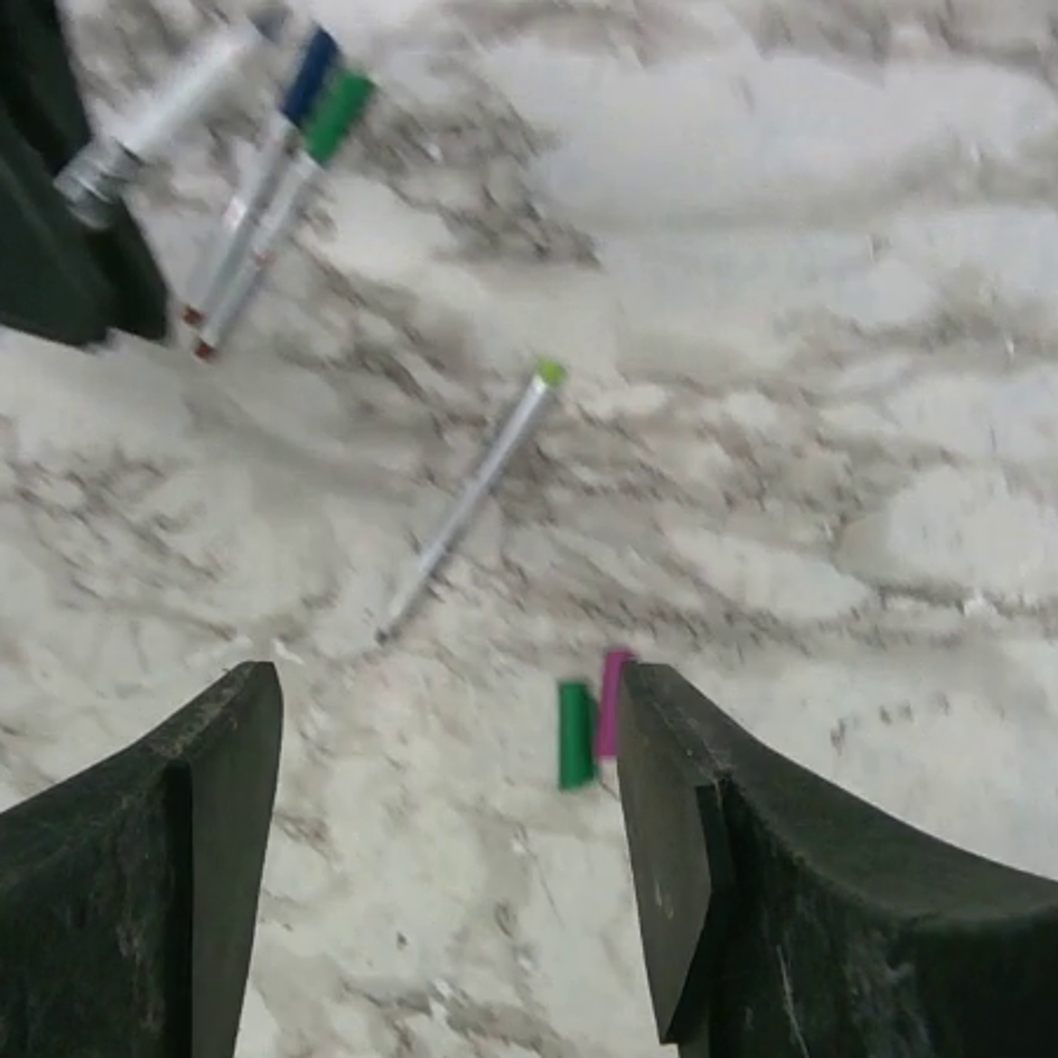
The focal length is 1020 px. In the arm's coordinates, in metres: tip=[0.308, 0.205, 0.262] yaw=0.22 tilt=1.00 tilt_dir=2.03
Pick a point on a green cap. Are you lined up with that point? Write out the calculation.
Green cap: pixel (334, 116)
Spot straight below the gripper: (697, 651)
Gap right in the picture ≈ -0.148 m
Gap up in the picture ≈ 0.228 m
Picture right, in the arm's axes = (cos(yaw), sin(yaw)) = (cos(0.22), sin(0.22)) = (0.976, 0.218)
Picture up, in the arm's axes = (-sin(yaw), cos(yaw)) = (-0.218, 0.976)
Move = gap right × picture right + gap up × picture up = -0.148 × (0.976, 0.218) + 0.228 × (-0.218, 0.976) = (-0.194, 0.190) m
Target = tip + move = (0.308, 0.205) + (-0.194, 0.190) = (0.114, 0.395) m
Length of the move = √((-0.194)² + 0.190²) = 0.272 m
Lined up (within 0.02 m)? 0.272 ≥ 0.02, so no
